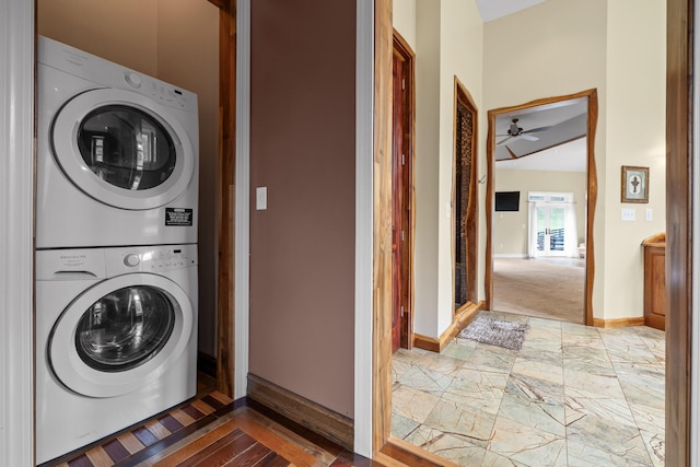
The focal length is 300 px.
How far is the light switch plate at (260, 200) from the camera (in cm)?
159.2
